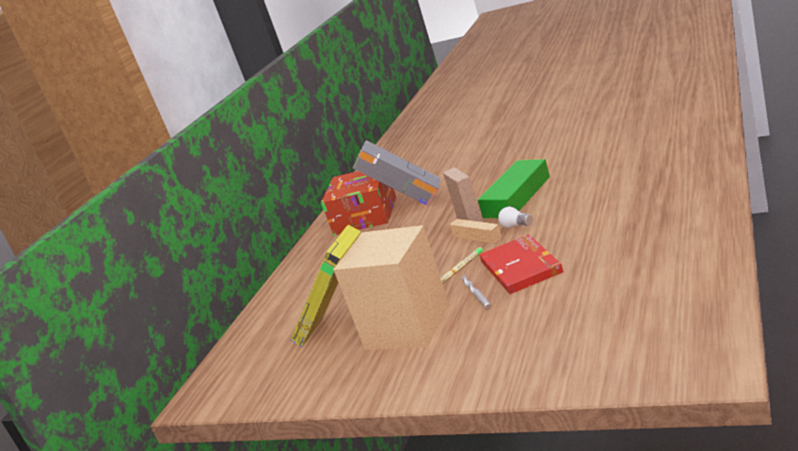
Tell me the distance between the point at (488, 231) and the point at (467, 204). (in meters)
Approx. 0.063 m.
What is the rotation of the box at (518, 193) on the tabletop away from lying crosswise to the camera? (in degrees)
Approx. 56 deg.
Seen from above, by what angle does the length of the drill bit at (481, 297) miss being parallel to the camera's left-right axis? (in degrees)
Approx. 75 deg.
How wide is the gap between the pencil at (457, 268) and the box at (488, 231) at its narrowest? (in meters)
Approx. 0.023 m.
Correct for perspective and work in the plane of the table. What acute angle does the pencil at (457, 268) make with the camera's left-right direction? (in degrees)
Approx. 44 deg.
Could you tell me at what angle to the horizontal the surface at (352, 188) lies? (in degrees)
Approx. 0 deg.
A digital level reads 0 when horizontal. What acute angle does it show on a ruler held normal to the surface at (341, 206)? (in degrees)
Approx. 0 deg.
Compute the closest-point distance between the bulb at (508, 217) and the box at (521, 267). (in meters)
Approx. 0.031 m.
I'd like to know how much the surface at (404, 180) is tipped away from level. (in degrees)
Approx. 90 deg.
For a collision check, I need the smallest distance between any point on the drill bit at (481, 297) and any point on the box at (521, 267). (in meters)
Approx. 0.028 m.
